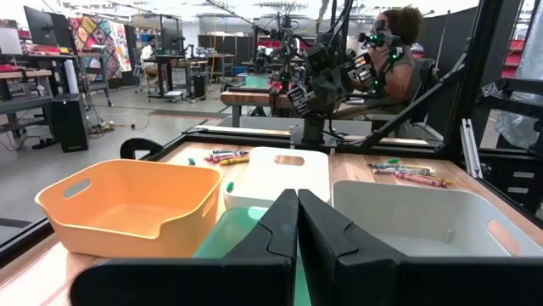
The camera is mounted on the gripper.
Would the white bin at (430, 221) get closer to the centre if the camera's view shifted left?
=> no
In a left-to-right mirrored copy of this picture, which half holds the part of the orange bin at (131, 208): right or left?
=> right
